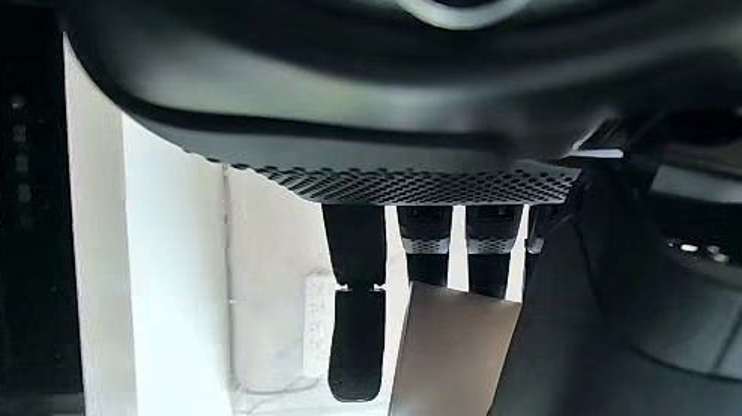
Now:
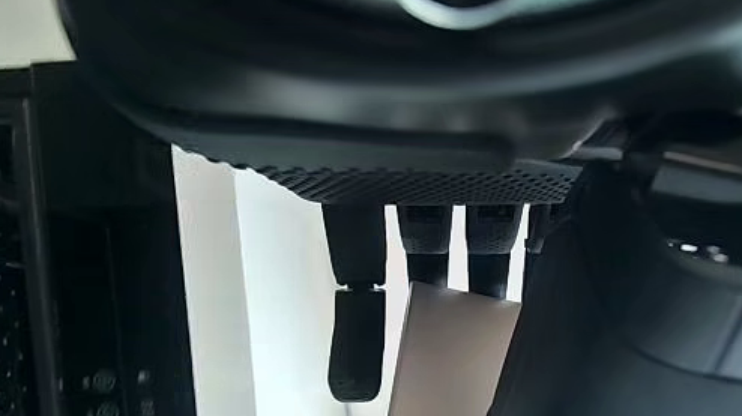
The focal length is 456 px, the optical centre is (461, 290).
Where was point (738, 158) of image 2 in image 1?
on the gripper
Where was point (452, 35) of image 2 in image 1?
on the gripper
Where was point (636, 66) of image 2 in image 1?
on the gripper
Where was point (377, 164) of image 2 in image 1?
on the gripper
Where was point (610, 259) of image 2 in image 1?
on the gripper
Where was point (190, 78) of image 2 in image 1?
on the gripper
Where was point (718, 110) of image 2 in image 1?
on the gripper
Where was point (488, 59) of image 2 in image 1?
on the gripper
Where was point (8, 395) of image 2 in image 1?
out of view
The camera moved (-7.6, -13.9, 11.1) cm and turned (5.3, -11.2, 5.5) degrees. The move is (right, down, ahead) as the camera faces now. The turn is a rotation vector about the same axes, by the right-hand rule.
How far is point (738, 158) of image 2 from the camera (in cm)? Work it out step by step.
In image 1: it moves with the camera, so can't triangulate
Estimated depth ~ 5.5 cm
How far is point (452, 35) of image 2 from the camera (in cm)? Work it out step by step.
In image 1: it moves with the camera, so can't triangulate
Estimated depth ~ 5.0 cm
